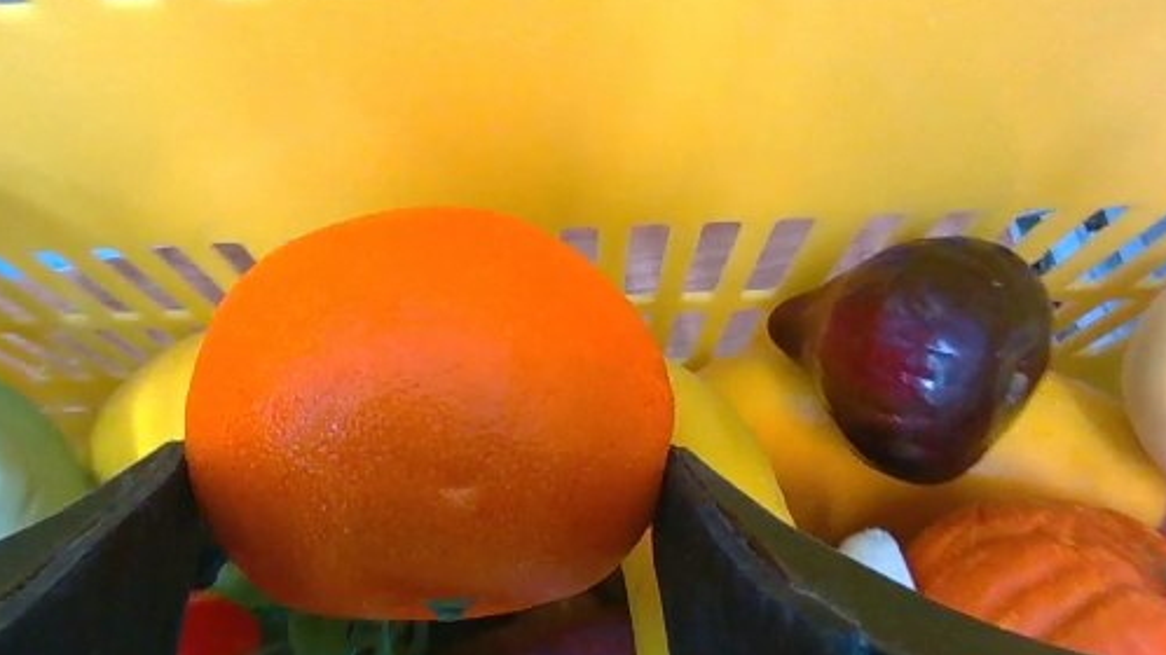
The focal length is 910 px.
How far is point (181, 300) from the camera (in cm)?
23.3
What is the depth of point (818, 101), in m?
0.148
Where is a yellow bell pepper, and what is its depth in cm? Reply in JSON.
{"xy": [705, 426], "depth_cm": 17.6}
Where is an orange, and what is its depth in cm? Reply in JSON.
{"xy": [431, 403], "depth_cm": 11.8}
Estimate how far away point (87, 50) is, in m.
0.138
